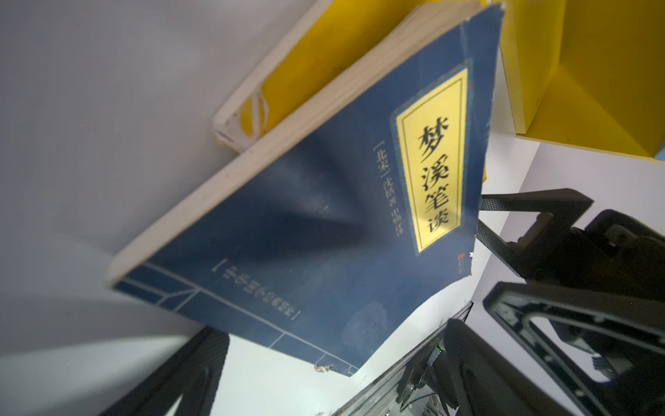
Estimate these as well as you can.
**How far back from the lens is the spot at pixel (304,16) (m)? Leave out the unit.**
0.07

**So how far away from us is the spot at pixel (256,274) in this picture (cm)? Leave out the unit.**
7

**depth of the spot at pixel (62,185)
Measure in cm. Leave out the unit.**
5

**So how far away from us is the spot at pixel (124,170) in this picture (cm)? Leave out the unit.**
6

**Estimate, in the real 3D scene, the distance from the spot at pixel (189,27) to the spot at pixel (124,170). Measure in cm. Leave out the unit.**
4

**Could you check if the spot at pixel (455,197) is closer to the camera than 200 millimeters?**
yes

